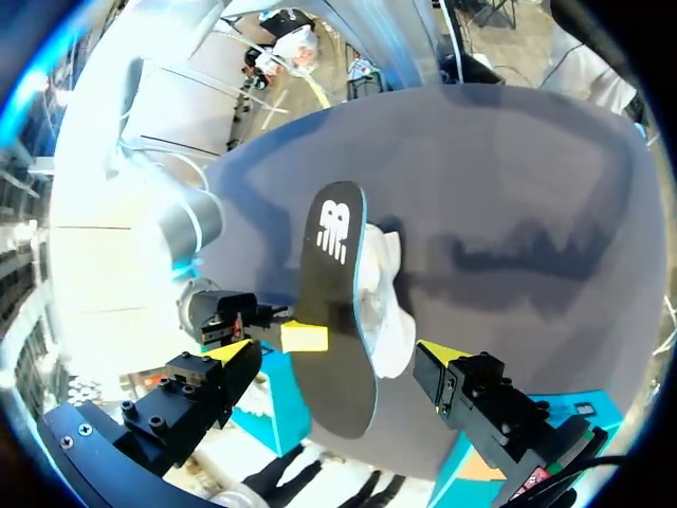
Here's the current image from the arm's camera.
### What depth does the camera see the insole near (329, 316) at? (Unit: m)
0.185

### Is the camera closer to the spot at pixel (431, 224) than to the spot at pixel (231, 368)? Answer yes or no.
no

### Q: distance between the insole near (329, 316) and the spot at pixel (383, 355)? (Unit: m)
0.225

